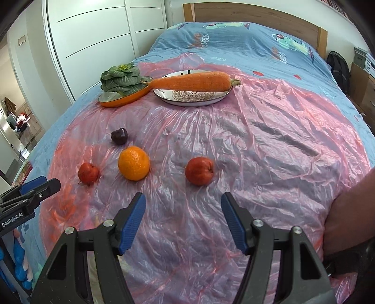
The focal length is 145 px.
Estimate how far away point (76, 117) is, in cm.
31.1
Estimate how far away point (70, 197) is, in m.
0.166
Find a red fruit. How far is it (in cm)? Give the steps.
Position in the image: (199, 171)
Endpoints: (199, 156), (199, 186)
Size in the image = 186 - 156 = 30 px
Physical size ≈ 3.4 cm
Depth = focal length · physical size / size in the image = 145 · 3.4 / 30 = 16.4 cm
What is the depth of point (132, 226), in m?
0.083
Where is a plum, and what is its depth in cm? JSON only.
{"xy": [119, 136], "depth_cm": 22.2}
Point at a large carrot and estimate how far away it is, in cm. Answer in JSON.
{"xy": [192, 81], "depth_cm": 28.2}
